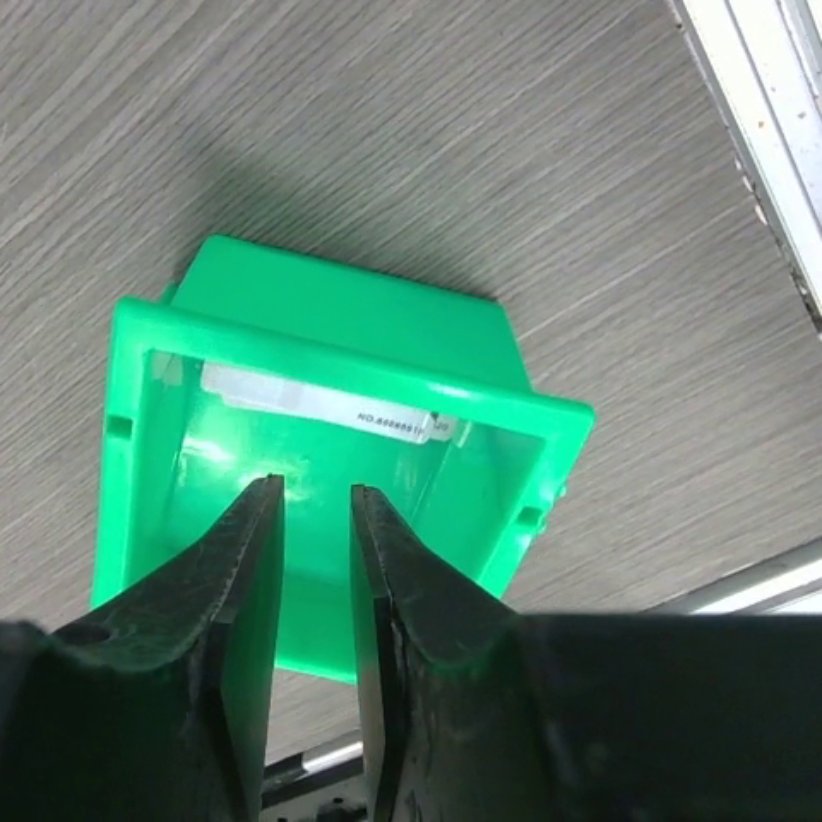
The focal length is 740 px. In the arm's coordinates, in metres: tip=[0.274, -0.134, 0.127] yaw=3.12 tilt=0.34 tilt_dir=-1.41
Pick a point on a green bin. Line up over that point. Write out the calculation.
Green bin: at (317, 372)
Spot straight below the gripper: (323, 395)
Offset right in the picture ≈ -0.001 m
Offset up in the picture ≈ 0.007 m
Picture right, in the arm's axes = (cos(yaw), sin(yaw)) = (cos(3.12), sin(3.12)) = (-1.000, 0.022)
Picture up, in the arm's axes = (-sin(yaw), cos(yaw)) = (-0.022, -1.000)
Move = offset right · picture right + offset up · picture up = -0.001 · (-1.000, 0.022) + 0.007 · (-0.022, -1.000) = (0.001, -0.007) m
New position = tip + move = (0.274, -0.134) + (0.001, -0.007) = (0.275, -0.141) m
Distance to move = √(0.001² + (-0.007)²) = 0.007 m
Lined up already (within 0.02 m)? 0.007 < 0.02, so yes
